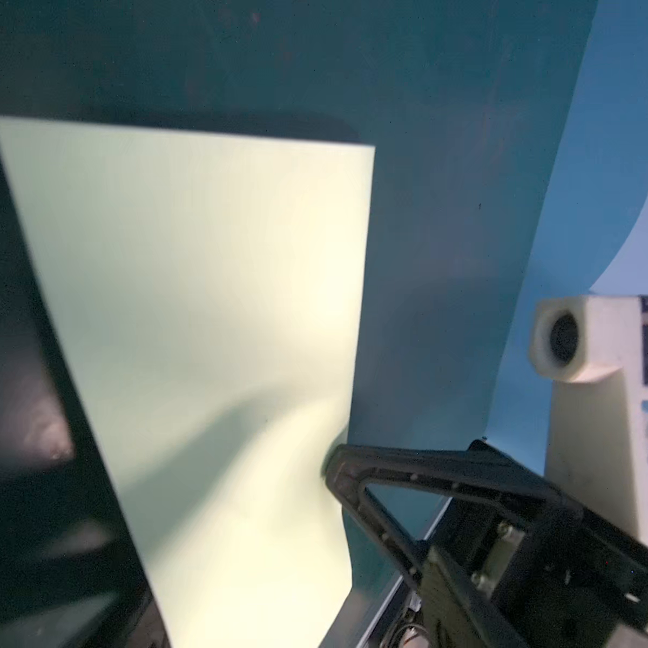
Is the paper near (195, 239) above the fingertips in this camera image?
Yes.

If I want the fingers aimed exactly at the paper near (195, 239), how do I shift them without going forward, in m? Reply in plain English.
Roughly 0.021m left and 0.072m up.

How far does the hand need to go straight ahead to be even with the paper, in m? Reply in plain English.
Looks like 0.014m.

